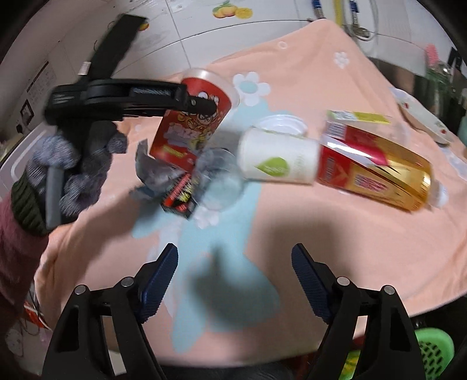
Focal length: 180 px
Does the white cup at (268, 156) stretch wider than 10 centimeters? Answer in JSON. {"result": false}
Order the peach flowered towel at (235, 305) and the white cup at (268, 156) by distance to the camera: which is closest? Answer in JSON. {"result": "peach flowered towel"}
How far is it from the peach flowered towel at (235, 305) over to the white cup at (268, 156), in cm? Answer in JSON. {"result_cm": 15.1}
